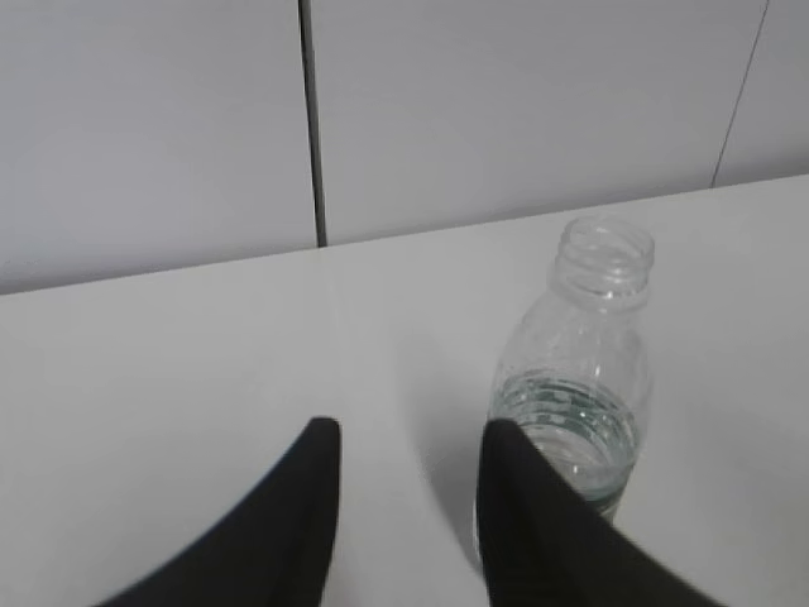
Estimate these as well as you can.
would 18 cm of forward travel leave the gripper short of the bottle
Write 1 for yes and 0 for no.
0
Is the gripper to the left of the bottle in the image? Write 1 for yes and 0 for no.
1
